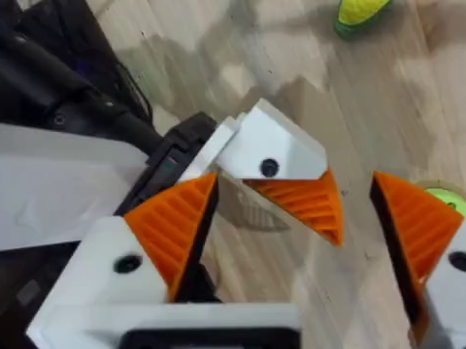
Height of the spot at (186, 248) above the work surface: 0.27m
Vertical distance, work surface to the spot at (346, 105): 0.00m
